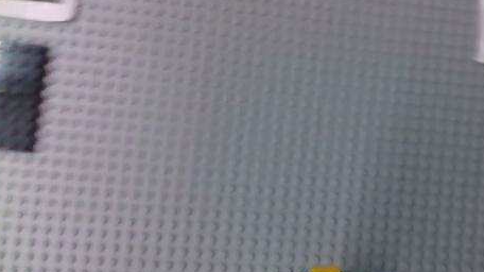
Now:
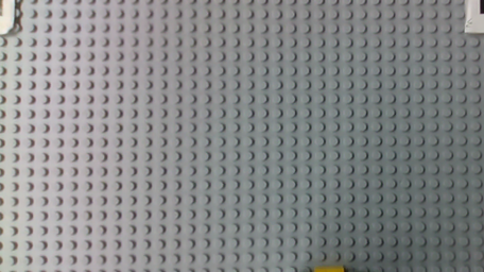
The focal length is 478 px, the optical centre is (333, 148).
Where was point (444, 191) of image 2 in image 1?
[445, 199]
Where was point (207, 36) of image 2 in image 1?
[248, 42]
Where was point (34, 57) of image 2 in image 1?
[90, 45]
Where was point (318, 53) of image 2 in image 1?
[346, 67]
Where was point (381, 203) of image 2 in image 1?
[389, 204]
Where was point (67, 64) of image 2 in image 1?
[119, 54]
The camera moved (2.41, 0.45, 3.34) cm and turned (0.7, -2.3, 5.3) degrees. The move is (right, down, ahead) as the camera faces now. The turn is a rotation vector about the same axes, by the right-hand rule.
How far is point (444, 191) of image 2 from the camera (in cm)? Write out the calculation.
Match in image 1: (445, 199)
Lens distortion: small
Corrected for the turn = (445, 199) rotated by (-0.7, 2.3, -5.3) degrees = (470, 194)
Parallax in x = 470 - 444 = 26 px
Pixels from centre = 470 - 333 = 137 px
Depth = (focal length * move right - pixels from centre * move ahead) / parallax = (478 * 2.41 - 137 * 3.34) / 26 = (1151.98 - 457.58) / 26 = 694.4 / 26 = 26.7 cm
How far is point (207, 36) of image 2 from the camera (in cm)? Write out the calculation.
Match in image 1: (248, 42)
Lens distortion: small
Corrected for the turn = (248, 42) rotated by (-0.7, 2.3, -5.3) degrees = (259, 56)
Parallax in x = 259 - 207 = 52 px
Pixels from centre = 259 - 333 = -74 px
Depth = (focal length * move right - pixels from centre * move ahead) / parallax = (478 * 2.41 - (-74) * 3.34) / 52 = (1151.98 - (-247.16)) / 52 = 1399.14 / 52 = 26.9 cm
